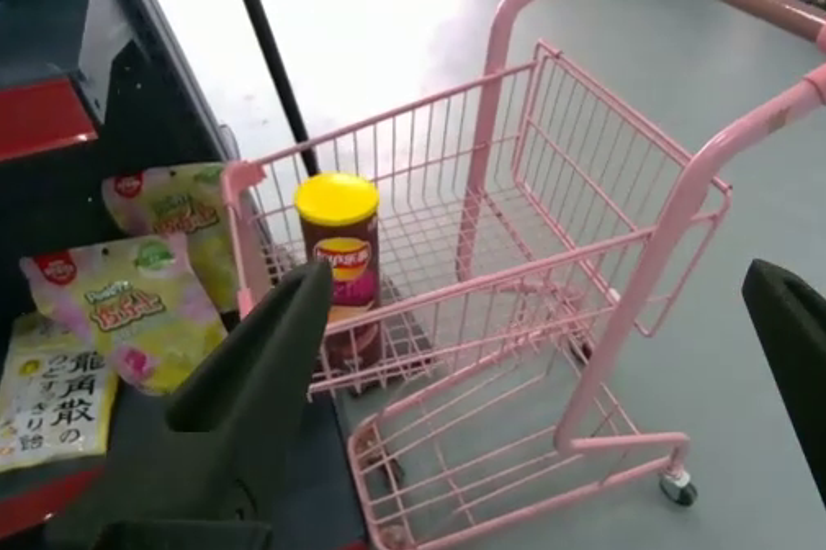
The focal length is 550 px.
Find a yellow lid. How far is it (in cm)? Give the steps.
Location: (336, 197)
Opposite edges: (295, 198), (378, 198)
Span in pixels = 378 - 295 = 83 px
True span ≈ 7.3 cm
Distance from the camera = focal length × true span / span in pixels = 550 × 7.3 / 83 = 48.4 cm
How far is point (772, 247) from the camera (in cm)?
158.7
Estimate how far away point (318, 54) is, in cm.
240.7
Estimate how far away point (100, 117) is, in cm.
39.8
